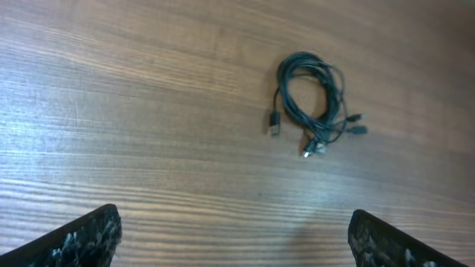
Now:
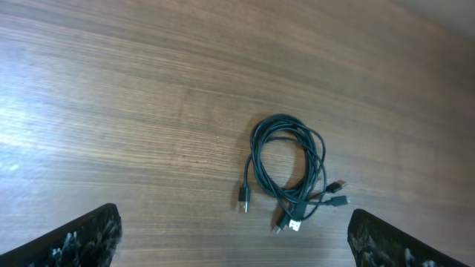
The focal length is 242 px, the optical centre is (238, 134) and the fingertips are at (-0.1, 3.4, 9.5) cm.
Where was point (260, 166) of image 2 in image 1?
[288, 95]
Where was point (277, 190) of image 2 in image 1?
[305, 116]
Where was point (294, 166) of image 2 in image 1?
[316, 101]
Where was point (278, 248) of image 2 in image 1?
[305, 172]
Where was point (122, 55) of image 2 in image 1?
out of view
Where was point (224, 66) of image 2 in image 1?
[250, 12]
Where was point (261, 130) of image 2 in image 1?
[287, 64]
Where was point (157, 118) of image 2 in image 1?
[196, 50]
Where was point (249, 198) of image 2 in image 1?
[279, 124]
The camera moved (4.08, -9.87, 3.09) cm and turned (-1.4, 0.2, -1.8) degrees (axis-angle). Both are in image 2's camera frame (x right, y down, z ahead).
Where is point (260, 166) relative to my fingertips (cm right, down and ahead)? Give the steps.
Same point in image 1: (288, 95)
Lens distortion: small
Without the rotation = (288, 95) rotated by (1.4, -0.2, 1.8) degrees = (289, 91)
Disparity in y = 91 − 166 = -75 px
Pixels from centre = 91 − 134 = -43 px
Depth = (focal length × move down − pixels from centre × move ahead) / disparity = (242 × (-9.87) − (-43) × 3.09) / (-75) = (-2388.54 − (-132.87)) / (-75) = -2255.67 / (-75) = 30.1 cm
Right of the camera = (x − centre x) × depth / focal length = (260 − 238) × 30.1 / 242 = 2.7 cm
Down from the camera = (y − centre y) × depth / focal length = (166 − 134) × 30.1 / 242 = 4.0 cm
From the fingertips = (right, down, depth) − fingertips = (2.7, 4.0, 30.1) − (-0.1, 3.4, 9.5) = (2.8, 0.6, 20.6) cm
Is that point where the fingertips would close? no
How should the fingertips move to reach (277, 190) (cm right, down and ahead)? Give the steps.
Same point in image 1: (305, 116)
Lens distortion: small
Without the rotation = (305, 116) rotated by (1.4, -0.2, 1.8) degrees = (305, 112)
Disparity in y = 112 − 190 = -78 px
Pixels from centre = 112 − 134 = -22 px
Depth = (focal length × move down − pixels from centre × move ahead) / disparity = (242 × (-9.87) − (-22) × 3.09) / (-78) = (-2388.54 − (-67.98)) / (-78) = -2320.56 / (-78) = 29.8 cm
Right of the camera = (x − centre x) × depth / focal length = (277 − 238) × 29.8 / 242 = 4.8 cm
Down from the camera = (y − centre y) × depth / focal length = (190 − 134) × 29.8 / 242 = 6.9 cm
From the fingertips = (right, down, depth) − fingertips = (4.8, 6.9, 29.8) − (-0.1, 3.4, 9.5) = (4.9, 3.5, 20.3) cm
Is that point where the fingertips would close? no
